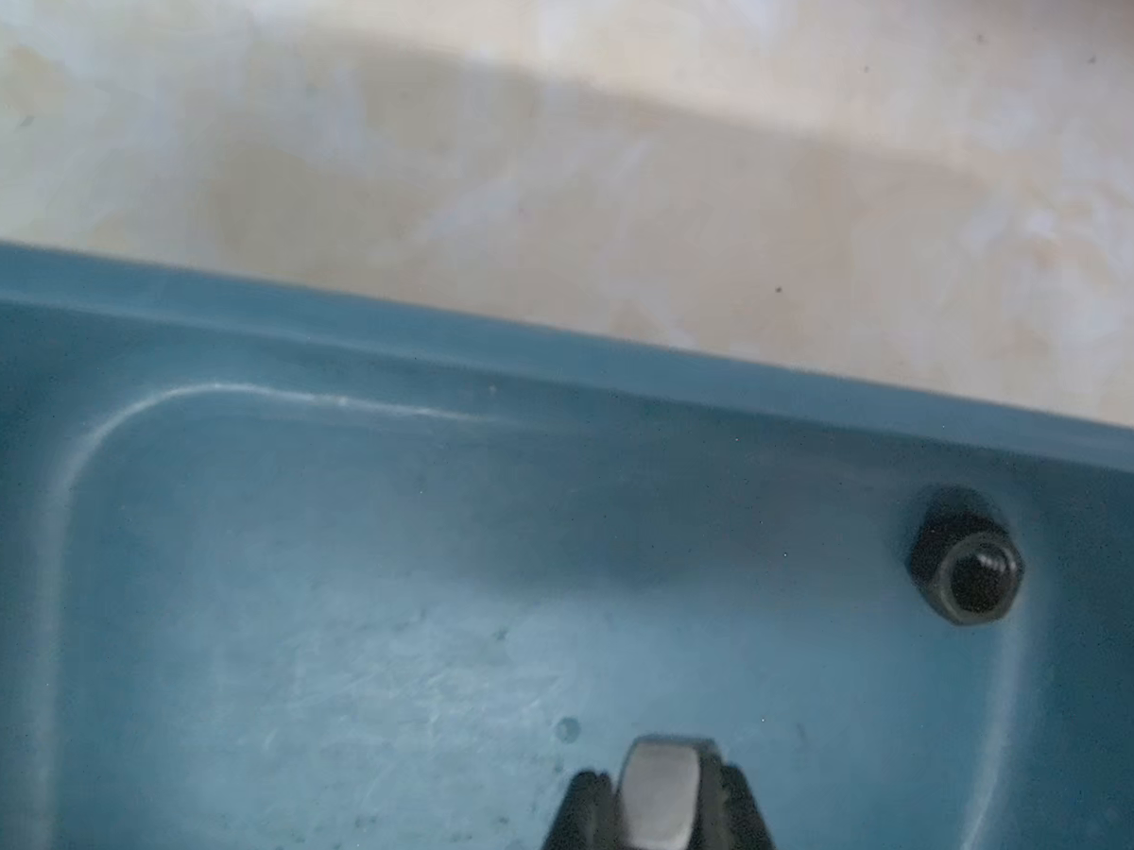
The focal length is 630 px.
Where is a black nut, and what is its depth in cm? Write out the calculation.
Position in the image: (962, 561)
Endpoints: (945, 617), (987, 519)
Size in pixels = √((987 − 945)² + (617 − 519)²) = 107 px
Actual size ≈ 2.3 cm
Depth = focal length × actual size / size in pixels = 630 × 2.3 / 107 = 13.5 cm
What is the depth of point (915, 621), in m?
0.16
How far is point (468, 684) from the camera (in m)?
0.14
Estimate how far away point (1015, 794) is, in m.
0.16
